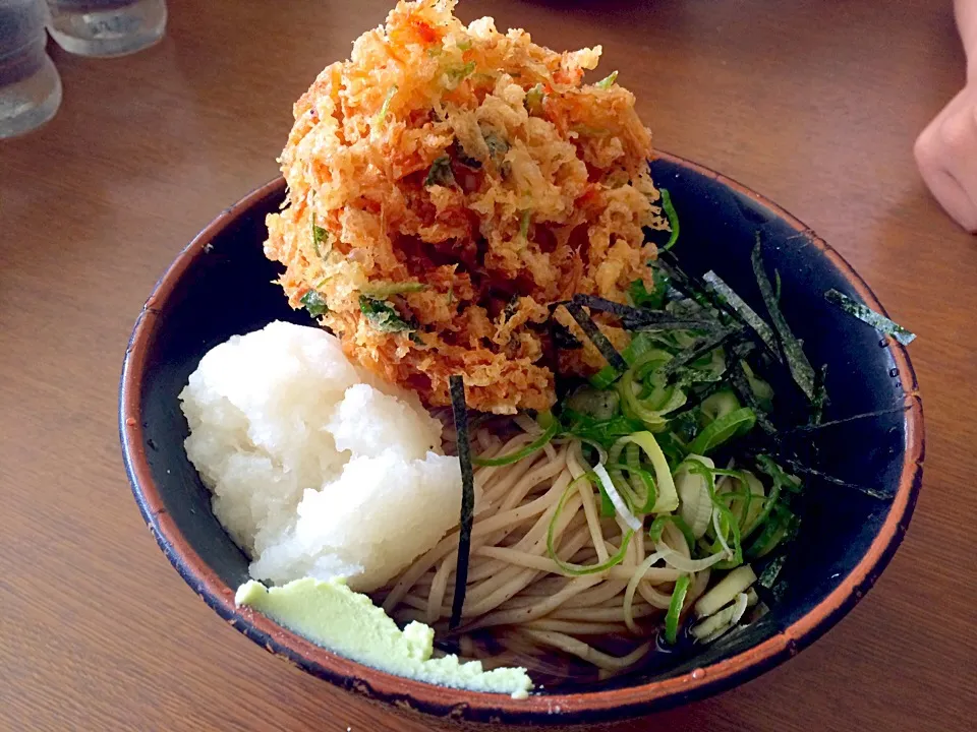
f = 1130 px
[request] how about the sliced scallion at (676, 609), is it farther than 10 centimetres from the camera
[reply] yes
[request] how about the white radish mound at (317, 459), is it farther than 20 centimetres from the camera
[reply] yes
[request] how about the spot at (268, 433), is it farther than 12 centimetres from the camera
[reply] yes
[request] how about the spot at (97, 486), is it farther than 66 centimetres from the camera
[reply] no
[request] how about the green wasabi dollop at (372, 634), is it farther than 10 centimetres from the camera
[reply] yes
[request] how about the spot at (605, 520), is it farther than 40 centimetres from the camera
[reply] no
